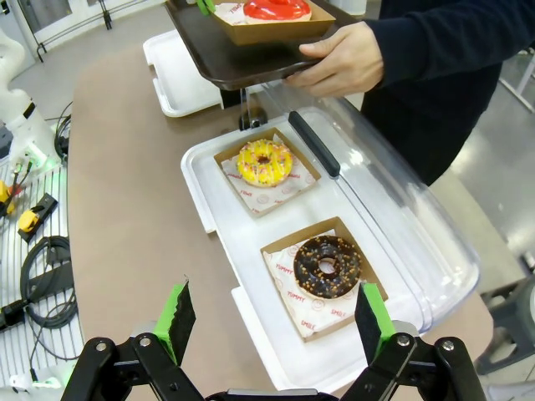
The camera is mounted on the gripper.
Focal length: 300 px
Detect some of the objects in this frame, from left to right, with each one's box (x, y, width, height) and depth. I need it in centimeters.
1. white plastic tray: [143, 30, 79, 87]; 67.2 cm
2. white plastic tray: [181, 118, 243, 274]; 35.9 cm
3. cardboard food tray: [212, 0, 124, 46]; 32.9 cm
4. cardboard food tray: [214, 128, 107, 89]; 53.0 cm
5. yellow donut: [237, 140, 56, 47]; 50.3 cm
6. clear plastic lid: [257, 82, 222, 250]; 25.1 cm
7. cardboard food tray: [260, 217, 128, 125]; 39.6 cm
8. chocolate donut: [293, 236, 69, 63]; 40.2 cm

